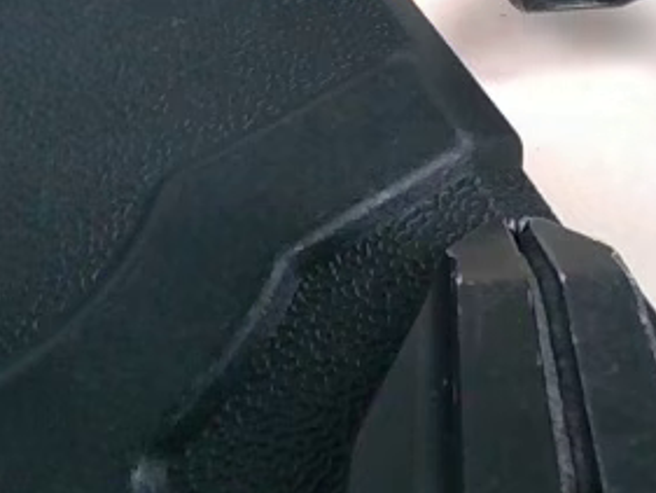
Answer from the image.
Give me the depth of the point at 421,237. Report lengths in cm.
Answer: It's roughly 10.4 cm from the lens.
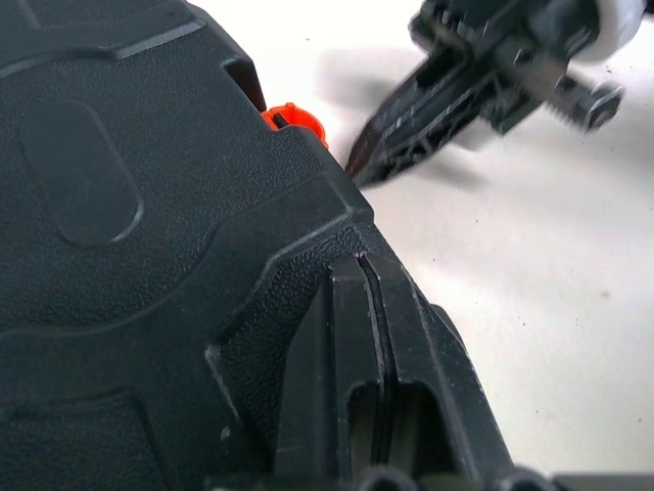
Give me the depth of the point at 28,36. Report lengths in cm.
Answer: It's roughly 12.9 cm from the lens.
